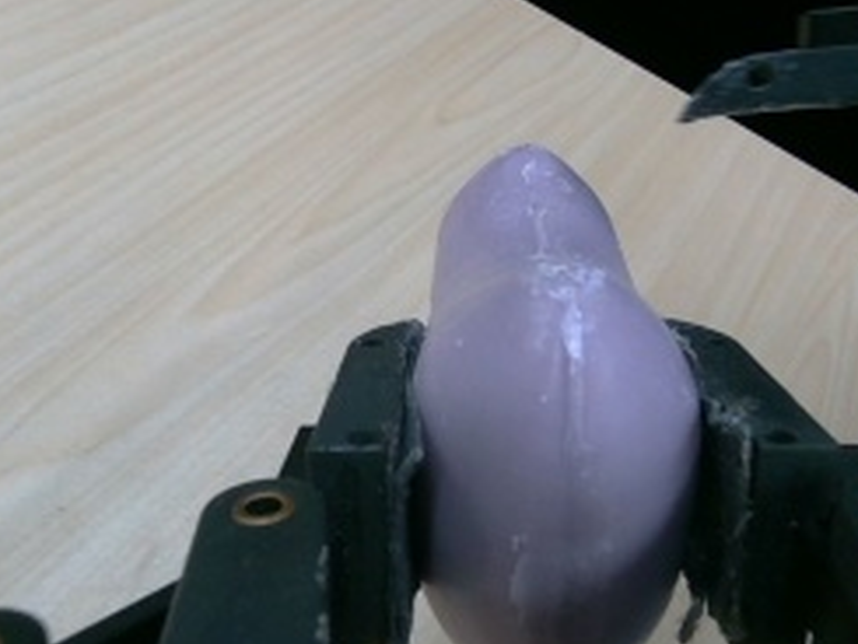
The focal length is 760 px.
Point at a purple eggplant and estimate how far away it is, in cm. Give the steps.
Location: (555, 390)
Edges: (425, 425), (698, 425)
Apparent span = 698 - 425 = 273 px
Real span ≈ 2.9 cm
Distance = focal length × real span / apparent span = 760 × 2.9 / 273 = 8.1 cm
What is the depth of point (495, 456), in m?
0.08
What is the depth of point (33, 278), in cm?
24.3
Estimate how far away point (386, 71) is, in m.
0.36
